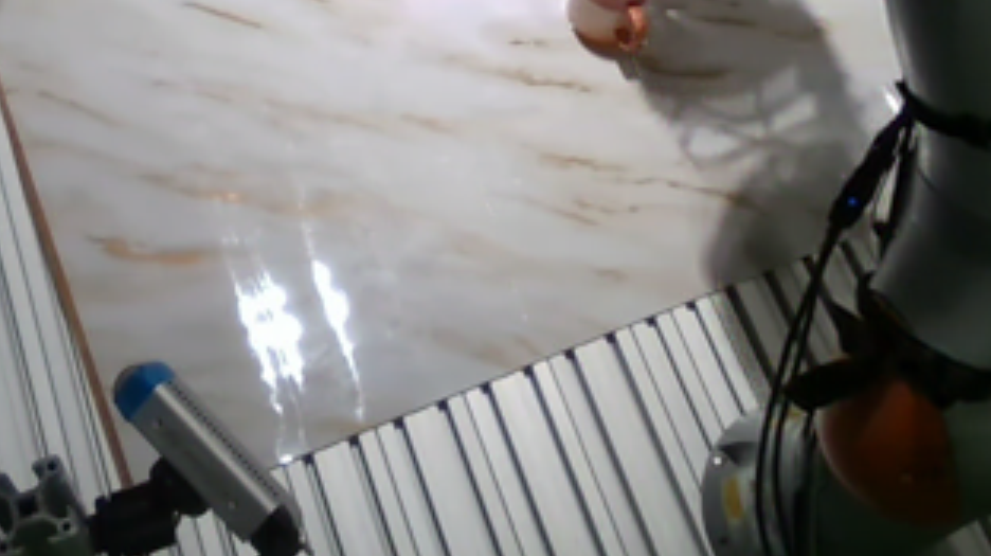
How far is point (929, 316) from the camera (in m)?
0.93
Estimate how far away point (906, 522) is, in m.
0.98
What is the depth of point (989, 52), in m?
0.81
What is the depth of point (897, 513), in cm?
97.8
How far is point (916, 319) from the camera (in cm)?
93.8
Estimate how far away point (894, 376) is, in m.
0.95
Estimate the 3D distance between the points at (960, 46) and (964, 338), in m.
0.21
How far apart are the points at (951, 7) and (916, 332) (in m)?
0.24
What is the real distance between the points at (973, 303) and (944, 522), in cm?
17.0
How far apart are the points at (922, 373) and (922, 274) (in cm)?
6.4
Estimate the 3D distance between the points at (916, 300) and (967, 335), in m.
0.04
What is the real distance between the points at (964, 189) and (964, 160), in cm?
2.1
